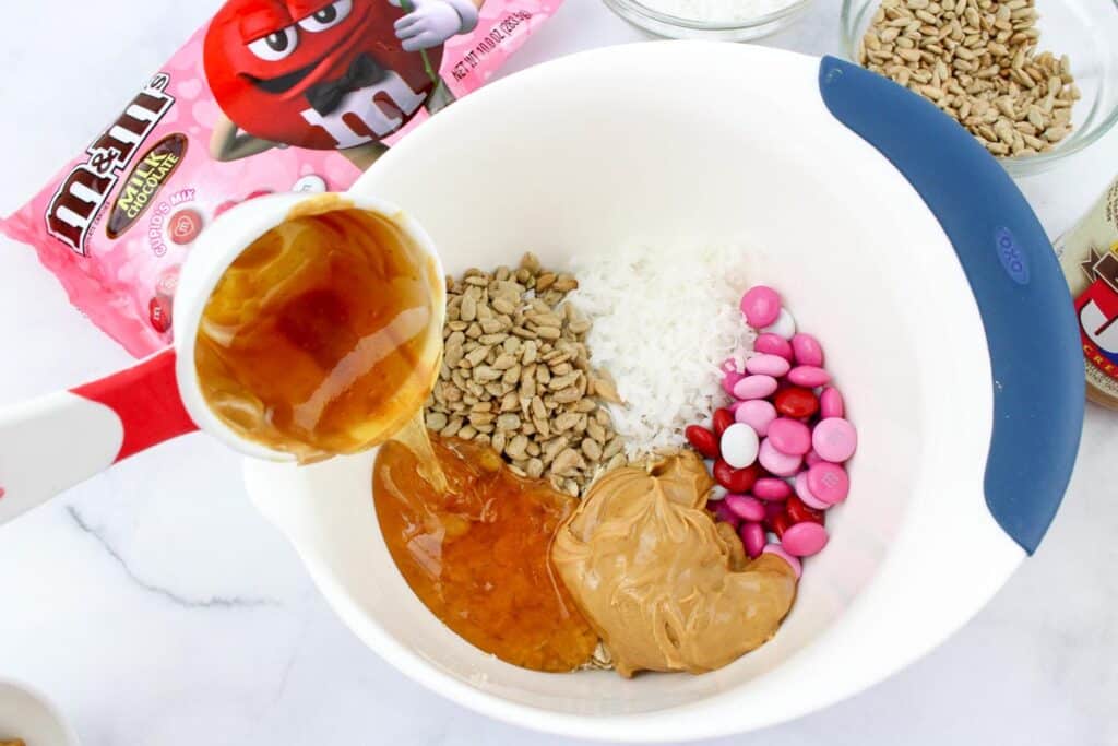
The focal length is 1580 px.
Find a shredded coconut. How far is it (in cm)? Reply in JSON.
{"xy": [663, 334], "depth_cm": 51.1}
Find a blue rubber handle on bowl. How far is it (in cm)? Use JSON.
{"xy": [994, 285], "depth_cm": 42.5}
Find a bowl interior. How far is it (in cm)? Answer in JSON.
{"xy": [789, 238], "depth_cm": 49.5}
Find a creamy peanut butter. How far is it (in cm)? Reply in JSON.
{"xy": [667, 572], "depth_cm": 46.7}
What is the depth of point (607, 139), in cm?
48.4
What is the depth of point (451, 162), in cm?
46.9
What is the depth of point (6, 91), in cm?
56.9
